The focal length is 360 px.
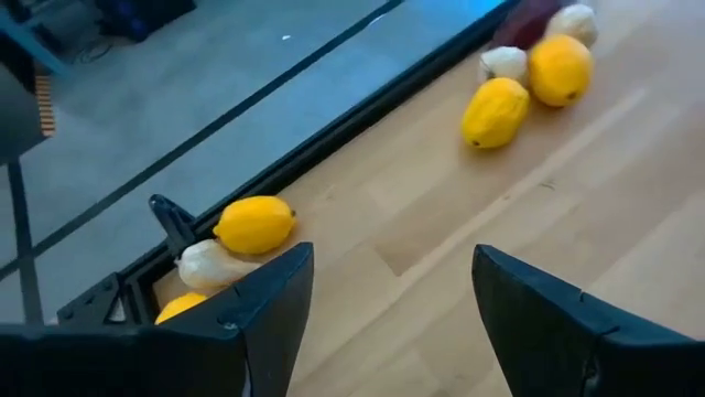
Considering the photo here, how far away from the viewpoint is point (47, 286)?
4.808 ft

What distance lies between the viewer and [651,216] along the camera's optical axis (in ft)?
0.90

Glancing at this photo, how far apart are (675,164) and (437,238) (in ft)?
0.67

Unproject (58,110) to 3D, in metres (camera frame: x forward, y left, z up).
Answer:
(2.107, 1.771, 0.544)

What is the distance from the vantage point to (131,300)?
0.32m

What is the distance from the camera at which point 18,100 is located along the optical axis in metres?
2.13

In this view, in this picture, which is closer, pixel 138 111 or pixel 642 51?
pixel 642 51

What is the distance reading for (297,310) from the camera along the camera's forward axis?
9.4 centimetres

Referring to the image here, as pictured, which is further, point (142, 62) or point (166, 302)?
point (142, 62)

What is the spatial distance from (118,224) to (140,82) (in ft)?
3.15

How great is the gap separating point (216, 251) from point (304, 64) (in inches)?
65.11

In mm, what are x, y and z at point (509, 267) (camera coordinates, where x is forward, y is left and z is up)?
(90, -39, -16)

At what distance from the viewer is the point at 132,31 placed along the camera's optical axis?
2.21m

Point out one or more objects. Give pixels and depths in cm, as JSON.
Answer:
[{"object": "lemon", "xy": [253, 224], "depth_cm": 30.9}, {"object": "garlic bulb", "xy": [212, 265], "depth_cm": 30.2}]

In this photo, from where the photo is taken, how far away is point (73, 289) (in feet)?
4.69

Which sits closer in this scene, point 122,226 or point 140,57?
point 122,226

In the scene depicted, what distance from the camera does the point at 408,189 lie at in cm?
33.3

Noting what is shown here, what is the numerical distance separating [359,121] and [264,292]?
12.31 inches
